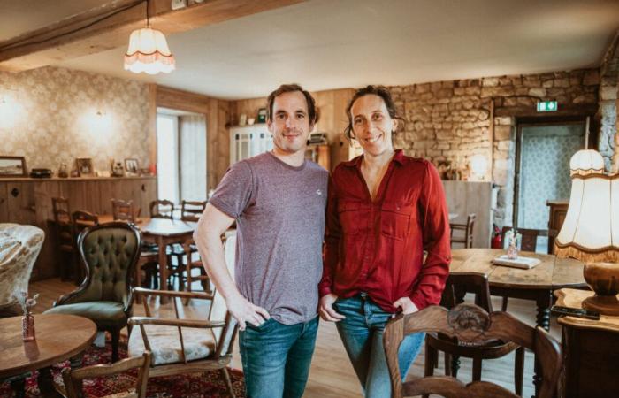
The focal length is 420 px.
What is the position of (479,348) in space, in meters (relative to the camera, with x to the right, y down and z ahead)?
(0.86, 0.75, 2.13)

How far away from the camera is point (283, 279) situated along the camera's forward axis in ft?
4.93

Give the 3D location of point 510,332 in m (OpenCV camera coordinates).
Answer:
(0.56, 0.37, 1.18)

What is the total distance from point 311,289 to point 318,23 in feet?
11.9

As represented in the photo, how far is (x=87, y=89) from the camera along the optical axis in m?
6.80

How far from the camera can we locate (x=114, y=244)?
350 cm

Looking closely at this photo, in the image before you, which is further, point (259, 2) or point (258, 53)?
point (258, 53)

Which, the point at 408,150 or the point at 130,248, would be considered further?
the point at 408,150

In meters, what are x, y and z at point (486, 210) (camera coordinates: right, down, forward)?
(2.86, 0.19, 6.83)

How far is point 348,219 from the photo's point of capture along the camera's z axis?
1.57 m

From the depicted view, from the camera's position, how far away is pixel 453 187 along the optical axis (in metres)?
7.05

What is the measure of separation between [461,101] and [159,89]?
5461mm

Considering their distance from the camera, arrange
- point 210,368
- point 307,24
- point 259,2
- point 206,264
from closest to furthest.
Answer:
point 206,264, point 210,368, point 259,2, point 307,24

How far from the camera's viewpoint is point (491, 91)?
7.11 m

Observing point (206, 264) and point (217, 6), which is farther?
point (217, 6)

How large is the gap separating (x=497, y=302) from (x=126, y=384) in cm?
379

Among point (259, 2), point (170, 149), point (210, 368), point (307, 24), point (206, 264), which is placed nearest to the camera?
point (206, 264)

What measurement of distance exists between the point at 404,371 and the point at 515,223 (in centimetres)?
677

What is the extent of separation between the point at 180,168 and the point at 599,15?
7.90 m

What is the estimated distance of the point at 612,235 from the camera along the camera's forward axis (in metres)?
1.71

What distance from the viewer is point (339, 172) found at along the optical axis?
1679mm

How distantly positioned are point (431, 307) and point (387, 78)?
6.53 meters

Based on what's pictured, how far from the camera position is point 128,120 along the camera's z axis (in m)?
7.40
